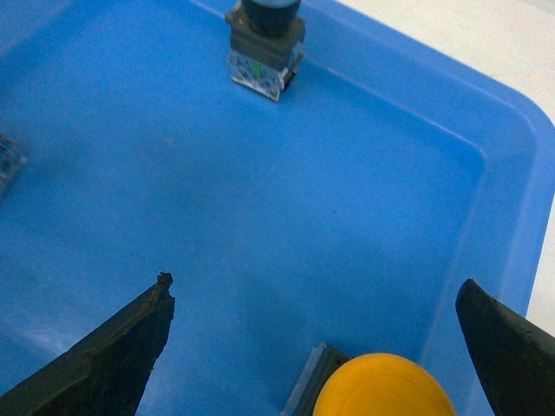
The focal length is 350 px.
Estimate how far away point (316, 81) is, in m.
0.223
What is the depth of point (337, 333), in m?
0.165
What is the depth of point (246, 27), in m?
0.179
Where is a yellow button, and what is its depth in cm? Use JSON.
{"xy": [381, 391], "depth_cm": 8.7}
